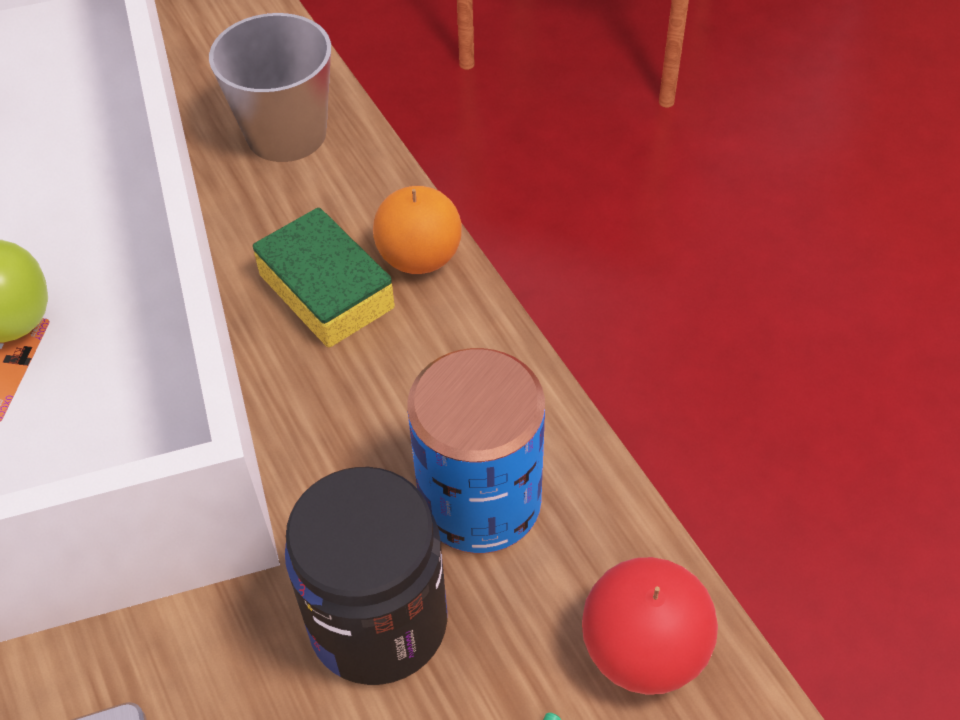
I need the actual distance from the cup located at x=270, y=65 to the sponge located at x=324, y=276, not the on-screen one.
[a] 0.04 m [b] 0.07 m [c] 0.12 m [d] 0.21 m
d
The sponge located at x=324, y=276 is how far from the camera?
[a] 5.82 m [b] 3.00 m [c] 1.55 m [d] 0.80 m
d
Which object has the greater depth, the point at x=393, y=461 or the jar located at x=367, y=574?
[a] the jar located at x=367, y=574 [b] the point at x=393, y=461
b
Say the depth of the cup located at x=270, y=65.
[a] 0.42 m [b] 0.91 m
b
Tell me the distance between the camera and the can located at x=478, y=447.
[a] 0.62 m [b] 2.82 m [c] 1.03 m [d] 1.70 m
a
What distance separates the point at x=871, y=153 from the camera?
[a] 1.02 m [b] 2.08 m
b
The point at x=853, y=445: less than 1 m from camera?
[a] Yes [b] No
b
